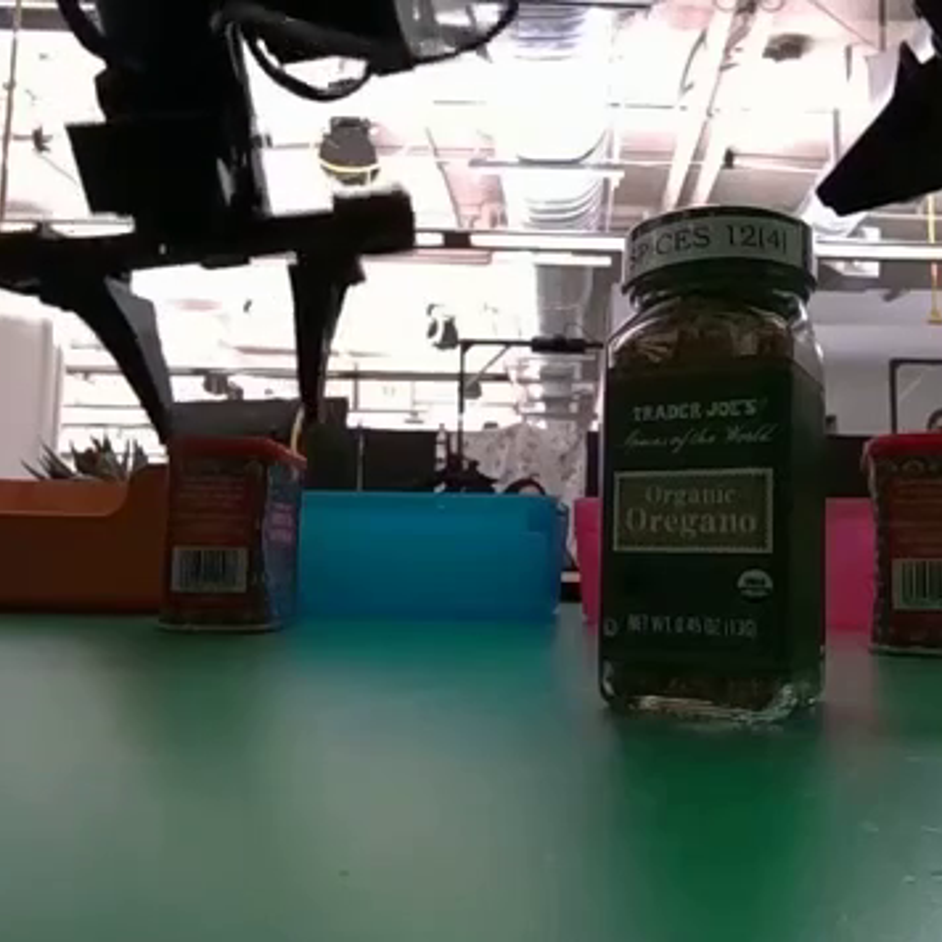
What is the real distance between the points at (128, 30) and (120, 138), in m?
0.083
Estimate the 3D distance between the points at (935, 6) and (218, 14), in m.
0.292
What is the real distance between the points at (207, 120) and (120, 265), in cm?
10.4
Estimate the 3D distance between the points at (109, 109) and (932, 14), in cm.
32.9
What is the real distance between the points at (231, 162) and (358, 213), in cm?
6.0
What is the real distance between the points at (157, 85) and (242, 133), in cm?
7.0
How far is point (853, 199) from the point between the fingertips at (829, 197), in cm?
1.8
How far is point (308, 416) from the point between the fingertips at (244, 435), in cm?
3.1
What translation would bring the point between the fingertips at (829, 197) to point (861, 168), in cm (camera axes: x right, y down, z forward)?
0.6, -0.3, -3.3
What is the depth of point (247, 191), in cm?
35.4
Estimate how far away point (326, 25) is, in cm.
35.5
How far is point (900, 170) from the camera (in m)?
0.409
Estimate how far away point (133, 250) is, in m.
0.364
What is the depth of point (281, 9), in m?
0.349
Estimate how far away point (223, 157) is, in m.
0.307
